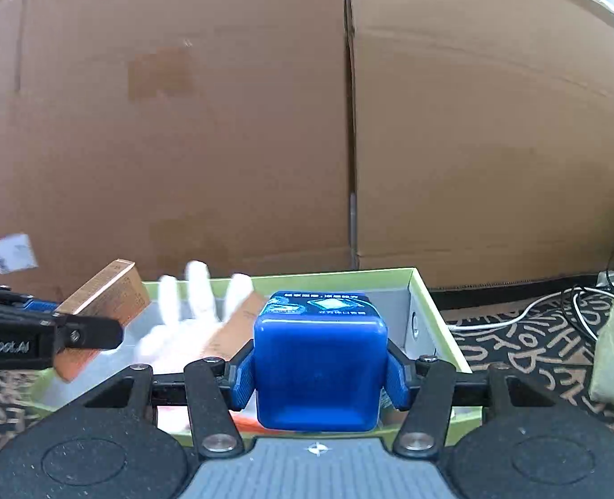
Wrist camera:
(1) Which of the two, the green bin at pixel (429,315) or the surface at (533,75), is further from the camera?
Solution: surface at (533,75)
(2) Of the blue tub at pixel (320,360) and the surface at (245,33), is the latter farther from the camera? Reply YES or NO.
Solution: YES.
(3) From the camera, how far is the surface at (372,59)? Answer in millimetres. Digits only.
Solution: 268
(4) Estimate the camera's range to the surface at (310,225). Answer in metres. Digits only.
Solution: 0.324
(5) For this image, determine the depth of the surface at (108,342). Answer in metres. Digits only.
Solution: 0.190
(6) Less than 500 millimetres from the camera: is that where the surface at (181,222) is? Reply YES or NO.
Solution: YES.
